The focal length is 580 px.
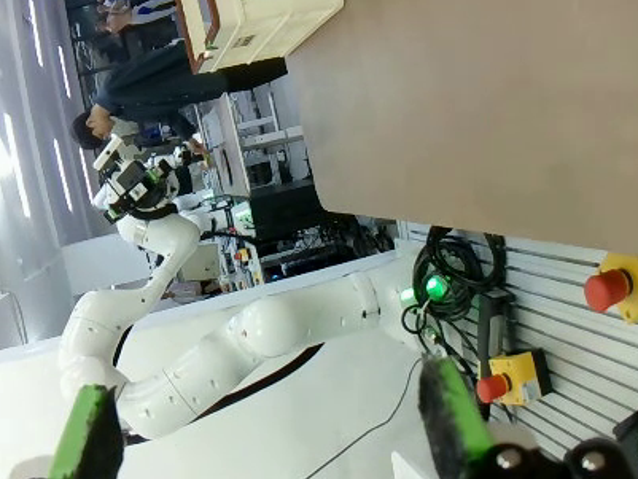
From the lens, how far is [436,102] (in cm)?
66.4

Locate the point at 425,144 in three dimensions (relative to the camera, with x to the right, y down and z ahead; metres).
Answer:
(0.138, -0.122, 0.722)

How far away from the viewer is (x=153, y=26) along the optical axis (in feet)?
20.181

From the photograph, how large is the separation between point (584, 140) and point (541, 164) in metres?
0.069

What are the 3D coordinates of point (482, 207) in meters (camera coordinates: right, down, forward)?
(0.186, -0.035, 0.631)

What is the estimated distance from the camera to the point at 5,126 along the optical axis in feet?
14.684

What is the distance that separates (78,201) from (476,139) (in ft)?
20.516

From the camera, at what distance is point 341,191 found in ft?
3.541

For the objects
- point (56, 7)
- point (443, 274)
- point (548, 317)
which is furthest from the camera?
point (56, 7)

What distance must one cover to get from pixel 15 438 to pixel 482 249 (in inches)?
75.00

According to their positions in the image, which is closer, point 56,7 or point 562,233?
point 562,233

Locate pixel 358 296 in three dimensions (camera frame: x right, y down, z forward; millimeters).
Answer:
(74, 106, 1050)

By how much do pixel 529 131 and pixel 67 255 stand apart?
20.493 feet

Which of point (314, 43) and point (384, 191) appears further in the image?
point (314, 43)

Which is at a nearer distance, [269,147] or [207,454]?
[207,454]

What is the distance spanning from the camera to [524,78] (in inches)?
19.65

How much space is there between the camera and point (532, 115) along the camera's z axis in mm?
505

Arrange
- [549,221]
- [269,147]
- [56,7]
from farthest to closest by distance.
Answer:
[56,7] > [269,147] > [549,221]

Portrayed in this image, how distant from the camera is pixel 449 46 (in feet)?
1.971

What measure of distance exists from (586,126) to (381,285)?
2.158 ft

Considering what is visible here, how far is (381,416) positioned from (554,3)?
175.9 centimetres

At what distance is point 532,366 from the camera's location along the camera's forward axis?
0.798 meters

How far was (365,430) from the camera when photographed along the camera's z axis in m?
1.973
